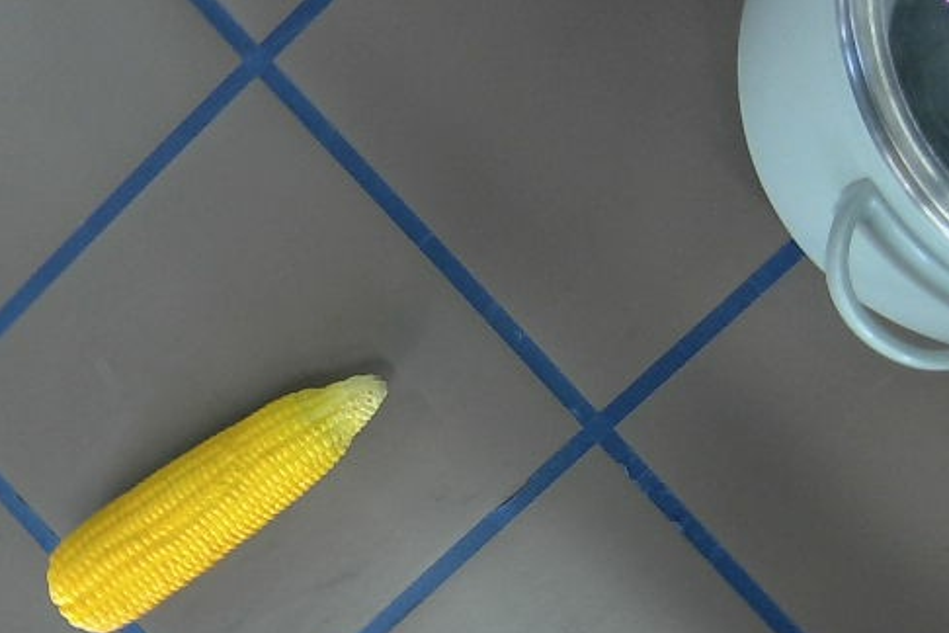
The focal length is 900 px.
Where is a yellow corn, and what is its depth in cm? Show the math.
Position in the image: (168, 530)
Edge pixels: (57, 606), (383, 381)
Size in the image = √((383 - 57)² + (606 - 381)²) = 396 px
Actual size ≈ 18.5 cm
Depth = focal length · actual size / size in the image = 900 · 18.5 / 396 = 42.0 cm
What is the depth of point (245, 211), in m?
0.43
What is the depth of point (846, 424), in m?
0.42
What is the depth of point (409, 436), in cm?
43.9
